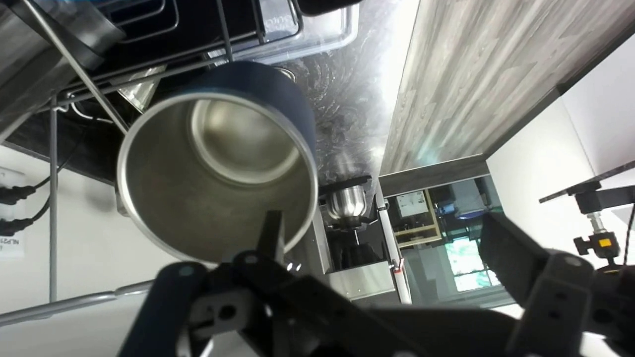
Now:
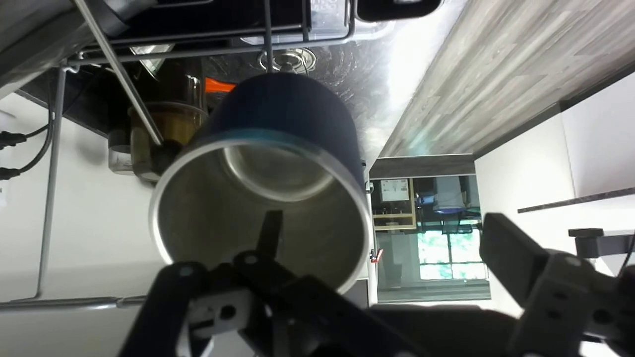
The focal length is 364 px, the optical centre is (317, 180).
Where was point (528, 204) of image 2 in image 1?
[547, 193]
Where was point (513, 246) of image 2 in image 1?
on the gripper
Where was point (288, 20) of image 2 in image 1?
[244, 29]
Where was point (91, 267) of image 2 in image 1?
[113, 312]
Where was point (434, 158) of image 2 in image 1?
[445, 165]
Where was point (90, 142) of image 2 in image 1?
[98, 192]
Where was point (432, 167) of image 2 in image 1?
[445, 174]
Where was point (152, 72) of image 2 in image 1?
[141, 111]
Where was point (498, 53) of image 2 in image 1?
[483, 50]
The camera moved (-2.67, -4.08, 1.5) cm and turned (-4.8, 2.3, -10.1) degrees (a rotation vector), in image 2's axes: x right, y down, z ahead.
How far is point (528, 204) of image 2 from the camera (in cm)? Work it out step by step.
Match in image 1: (547, 193)
Lens distortion: small
Without the rotation = (547, 193) rotated by (4.8, -2.3, 10.1) degrees = (523, 200)
Disparity in x = 523 - 528 = -5 px, too small to triangulate
Depth ≈ 380.7 cm
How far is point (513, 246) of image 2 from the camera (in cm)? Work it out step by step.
Match in image 1: it moves with the camera, so can't triangulate
Depth ≈ 13.6 cm
